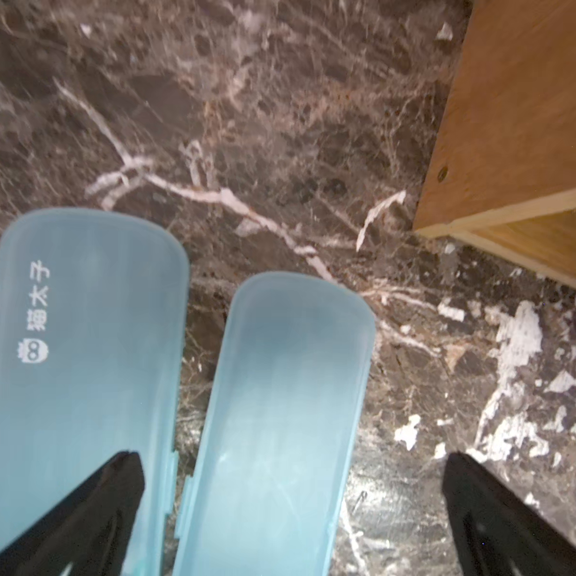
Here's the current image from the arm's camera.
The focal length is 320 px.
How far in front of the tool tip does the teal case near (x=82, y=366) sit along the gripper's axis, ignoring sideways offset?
About 45 millimetres.
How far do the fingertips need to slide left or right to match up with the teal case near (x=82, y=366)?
88 millimetres left.
